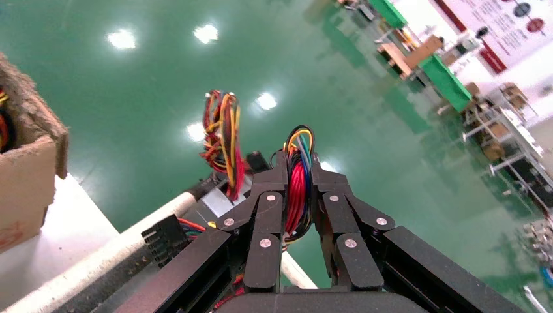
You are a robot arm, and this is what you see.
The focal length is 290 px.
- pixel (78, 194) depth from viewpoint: 52.5 centimetres
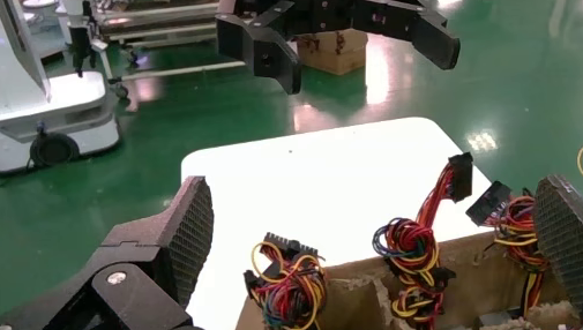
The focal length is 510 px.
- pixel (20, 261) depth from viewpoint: 188.1 centimetres
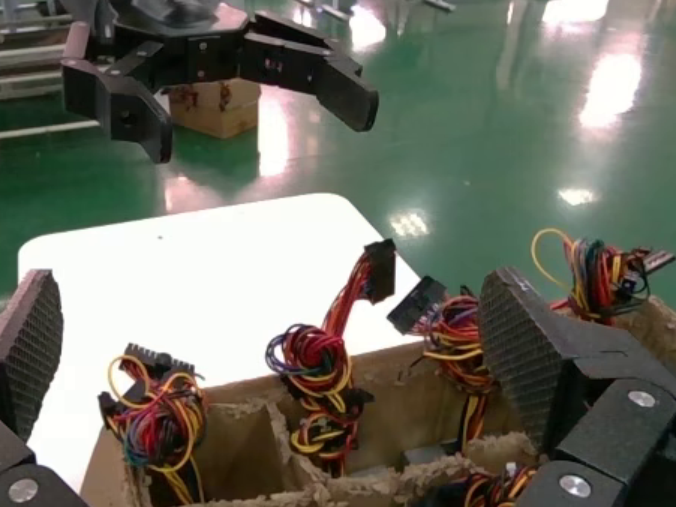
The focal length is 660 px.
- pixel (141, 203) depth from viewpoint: 259.7 centimetres
